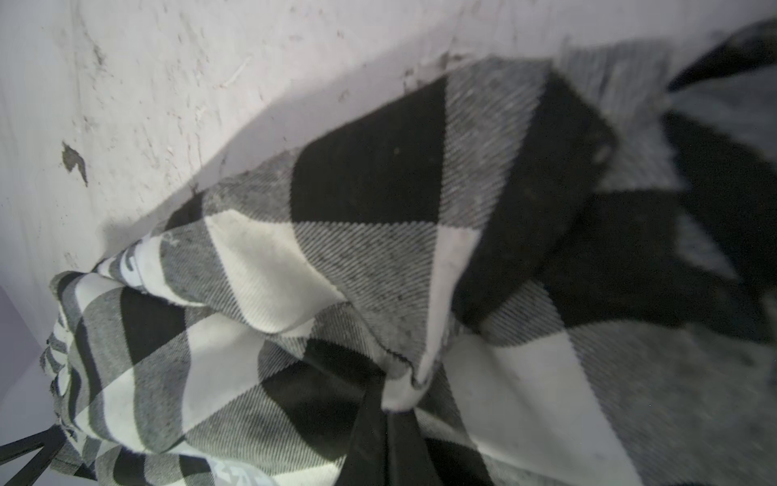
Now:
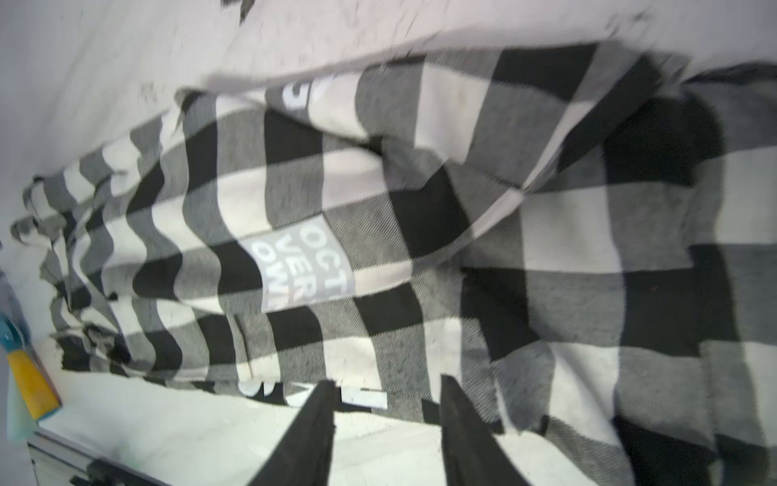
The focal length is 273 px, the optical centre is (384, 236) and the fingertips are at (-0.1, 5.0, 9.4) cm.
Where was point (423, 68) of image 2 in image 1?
[207, 223]
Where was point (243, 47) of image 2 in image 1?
[99, 208]
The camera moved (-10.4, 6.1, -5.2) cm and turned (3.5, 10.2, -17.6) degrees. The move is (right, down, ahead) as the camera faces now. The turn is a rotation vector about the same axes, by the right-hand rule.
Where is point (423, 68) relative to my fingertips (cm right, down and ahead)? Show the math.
Match in image 1: (207, 223)
Lens distortion: small
Without the rotation = (207, 223) rotated by (-3.5, -10.2, 17.6) degrees = (143, 171)
Disparity in x = 143 - 423 = -280 px
Pixels from centre = 143 - 384 = -241 px
Depth = (focal length * move right - pixels from centre * move ahead) / disparity = (273 * (-10.4) - (-241) * (-5.2)) / (-280) = (-2839.2 - 1253.2) / (-280) = -4092.4 / (-280) = 14.6 cm
Right of the camera ≈ 2.1 cm
Down from the camera ≈ -8.4 cm
Offset = (right, down, depth) - fingertips = (2.1, -8.4, 14.6) - (-0.1, 5.0, 9.4) = (2.2, -13.4, 5.2) cm
Between the fingers? no
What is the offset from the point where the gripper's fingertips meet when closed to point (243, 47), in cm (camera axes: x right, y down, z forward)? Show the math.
Match in image 1: (99, 208)
Lens distortion: small
Without the rotation = (99, 208) rotated by (-3.5, -10.2, 17.6) degrees = (7, 108)
Disparity in x = 7 - 243 = -236 px
Pixels from centre = 7 - 384 = -377 px
Depth = (focal length * move right - pixels from centre * move ahead) / disparity = (273 * (-10.4) - (-377) * (-5.2)) / (-236) = (-2839.2 - 1960.4) / (-236) = -4799.6 / (-236) = 20.3 cm
Right of the camera ≈ -10.5 cm
Down from the camera ≈ -13.1 cm
Offset = (right, down, depth) - fingertips = (-10.5, -13.1, 20.3) - (-0.1, 5.0, 9.4) = (-10.4, -18.1, 10.9) cm
Between the fingers? no
